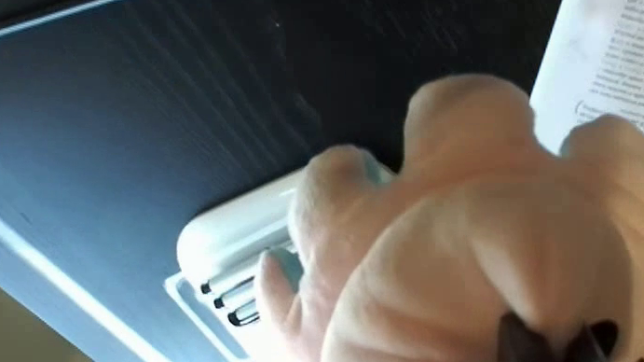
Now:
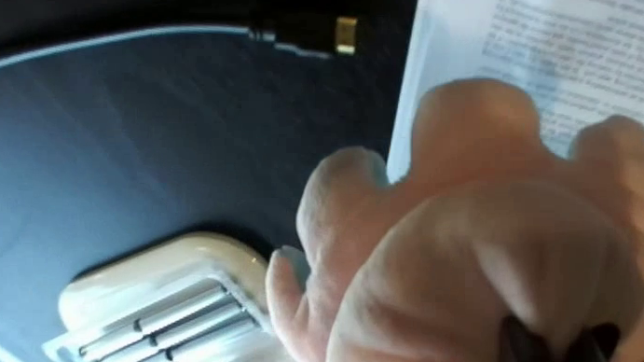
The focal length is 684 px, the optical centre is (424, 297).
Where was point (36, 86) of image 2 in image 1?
[204, 2]
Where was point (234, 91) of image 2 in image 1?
[401, 1]
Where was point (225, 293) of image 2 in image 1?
hidden
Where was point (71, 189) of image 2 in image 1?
[215, 114]
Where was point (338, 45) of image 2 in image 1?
out of view
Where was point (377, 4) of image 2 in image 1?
out of view
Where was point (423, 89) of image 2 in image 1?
out of view
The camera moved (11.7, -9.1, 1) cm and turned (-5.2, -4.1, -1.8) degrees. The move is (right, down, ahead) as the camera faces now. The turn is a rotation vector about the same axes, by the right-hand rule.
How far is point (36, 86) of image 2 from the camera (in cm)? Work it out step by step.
Match in image 1: (204, 2)
Lens distortion: small
With the camera's turn undone = (204, 2) rotated by (5.2, 4.1, 1.8) degrees = (259, -74)
Shift in x = 259 − 36 = 223 px
Pixels from centre = 259 − 424 = -165 px
Depth = (focal length × move right − pixels from centre × move ahead) / shift = (684 × 11.7 − (-165) × 1) / 223 = (8002.8 − (-165)) / 223 = 8167.8 / 223 = 36.6 cm
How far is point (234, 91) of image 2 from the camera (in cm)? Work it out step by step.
Match in image 1: (401, 1)
Lens distortion: small
With the camera's turn undone = (401, 1) rotated by (5.2, 4.1, 1.8) degrees = (461, -76)
Shift in x = 461 − 234 = 227 px
Pixels from centre = 461 − 424 = 37 px
Depth = (focal length × move right − pixels from centre × move ahead) / shift = (684 × 11.7 − 37 × 1) / 227 = (8002.8 − 37) / 227 = 7965.8 / 227 = 35.1 cm
